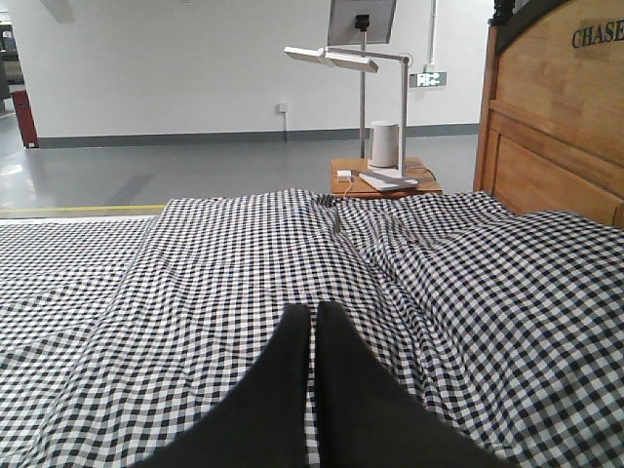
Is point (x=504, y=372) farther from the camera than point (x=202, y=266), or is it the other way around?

point (x=202, y=266)

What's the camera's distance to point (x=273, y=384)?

75 millimetres

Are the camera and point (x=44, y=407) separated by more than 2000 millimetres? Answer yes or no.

no

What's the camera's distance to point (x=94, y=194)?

3406 millimetres

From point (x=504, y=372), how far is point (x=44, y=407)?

694 millimetres

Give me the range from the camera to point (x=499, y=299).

751 millimetres

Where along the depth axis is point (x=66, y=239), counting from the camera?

1382 millimetres

